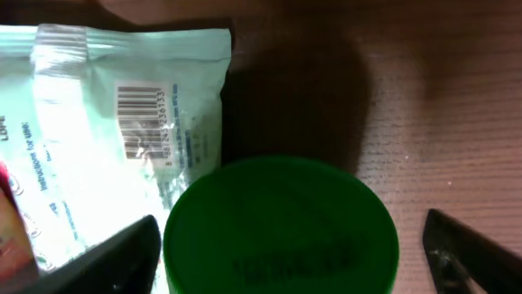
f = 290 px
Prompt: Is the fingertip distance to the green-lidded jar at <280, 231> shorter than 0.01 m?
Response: No

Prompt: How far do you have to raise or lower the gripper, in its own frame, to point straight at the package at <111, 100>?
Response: It's 44 mm up.

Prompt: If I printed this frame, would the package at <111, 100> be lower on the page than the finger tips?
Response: No.

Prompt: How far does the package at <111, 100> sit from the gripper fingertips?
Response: Looks like 68 mm.

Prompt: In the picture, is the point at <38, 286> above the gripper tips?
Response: No.

